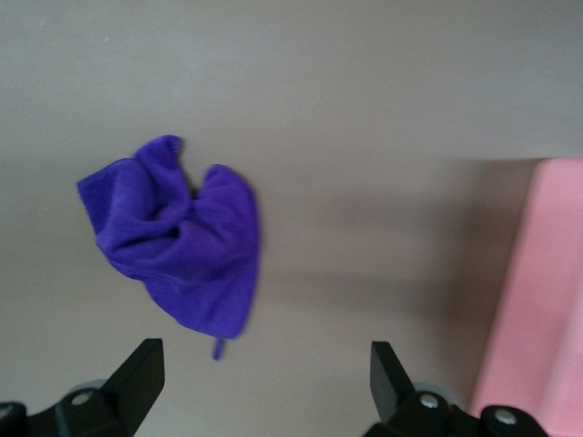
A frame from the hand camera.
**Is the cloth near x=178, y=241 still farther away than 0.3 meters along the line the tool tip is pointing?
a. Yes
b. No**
b. No

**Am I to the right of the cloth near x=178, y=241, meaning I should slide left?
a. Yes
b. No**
a. Yes

